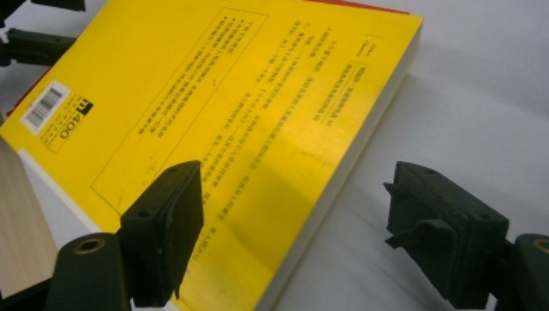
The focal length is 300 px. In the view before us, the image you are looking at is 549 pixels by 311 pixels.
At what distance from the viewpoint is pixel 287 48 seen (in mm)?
154

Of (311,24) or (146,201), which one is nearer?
(146,201)

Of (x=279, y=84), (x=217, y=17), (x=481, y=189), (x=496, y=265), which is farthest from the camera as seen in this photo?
(x=217, y=17)

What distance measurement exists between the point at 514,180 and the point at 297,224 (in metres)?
0.081

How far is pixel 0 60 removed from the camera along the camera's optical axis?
20.7 centimetres

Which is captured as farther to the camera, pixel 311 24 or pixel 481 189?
pixel 311 24

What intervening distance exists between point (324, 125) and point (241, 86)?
0.165 ft

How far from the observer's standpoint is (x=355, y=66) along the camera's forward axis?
13.6 cm

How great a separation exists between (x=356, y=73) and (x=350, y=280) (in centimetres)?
8.6

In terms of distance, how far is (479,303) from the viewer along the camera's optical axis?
0.070 meters

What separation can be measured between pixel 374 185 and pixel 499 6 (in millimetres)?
105

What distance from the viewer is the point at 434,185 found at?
0.260ft

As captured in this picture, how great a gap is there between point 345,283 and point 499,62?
0.115m

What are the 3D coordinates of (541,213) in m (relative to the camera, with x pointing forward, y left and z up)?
(0.105, -0.092, -0.020)

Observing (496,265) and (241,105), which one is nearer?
(496,265)

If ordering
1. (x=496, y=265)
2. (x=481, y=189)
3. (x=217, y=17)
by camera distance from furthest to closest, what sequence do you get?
(x=217, y=17), (x=481, y=189), (x=496, y=265)

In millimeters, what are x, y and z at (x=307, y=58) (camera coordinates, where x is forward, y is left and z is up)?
(146, -16, 46)

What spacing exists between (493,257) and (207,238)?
87 mm

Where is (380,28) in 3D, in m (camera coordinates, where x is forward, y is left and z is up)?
(0.136, -0.047, 0.056)

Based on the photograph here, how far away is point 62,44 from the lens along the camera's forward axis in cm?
21.7

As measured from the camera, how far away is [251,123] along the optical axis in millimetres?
145

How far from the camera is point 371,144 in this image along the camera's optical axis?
0.448 ft

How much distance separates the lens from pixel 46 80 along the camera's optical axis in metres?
0.217
